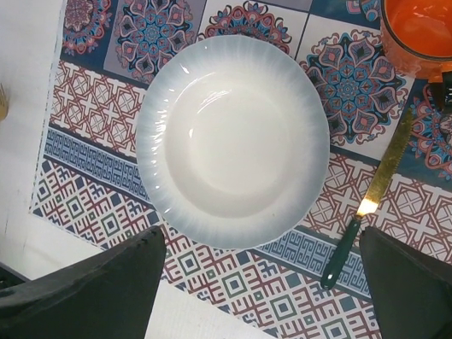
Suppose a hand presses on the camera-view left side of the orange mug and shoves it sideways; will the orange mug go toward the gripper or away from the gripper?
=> Away from the gripper.
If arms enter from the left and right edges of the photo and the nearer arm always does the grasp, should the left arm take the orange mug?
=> No.
